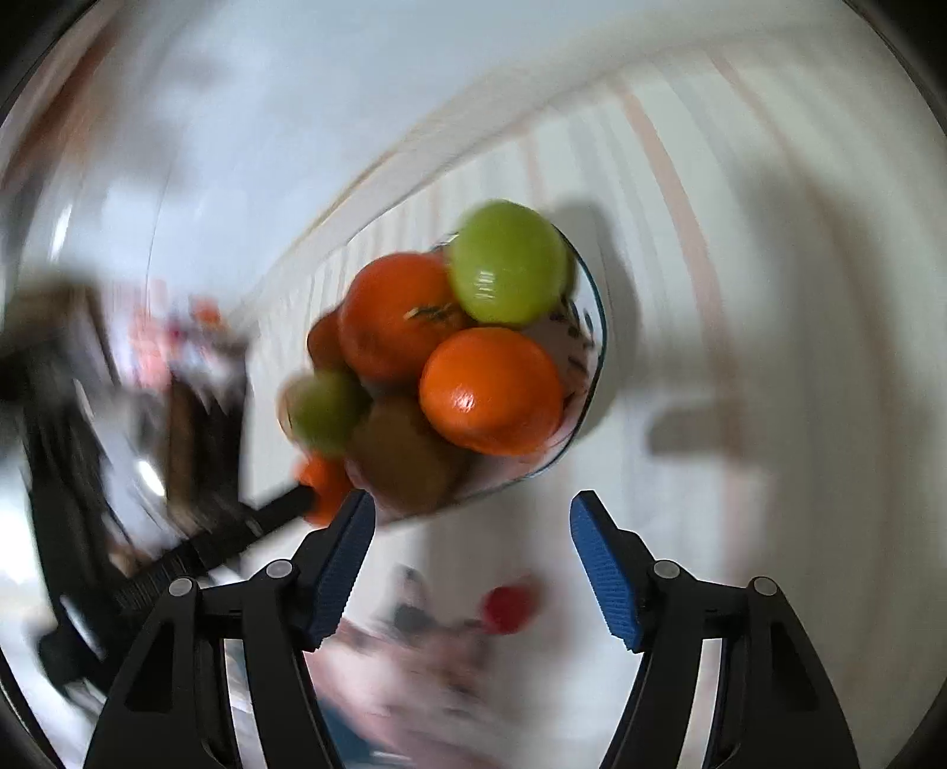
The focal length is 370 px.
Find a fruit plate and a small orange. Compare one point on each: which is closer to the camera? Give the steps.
Fruit plate: at (573, 332), depth ~ 16.0 cm
Small orange: at (491, 388), depth ~ 13.9 cm
Depths: 13.9 < 16.0
Answer: small orange
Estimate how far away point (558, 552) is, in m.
0.171
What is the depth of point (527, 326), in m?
0.164
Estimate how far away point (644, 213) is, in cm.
16.1
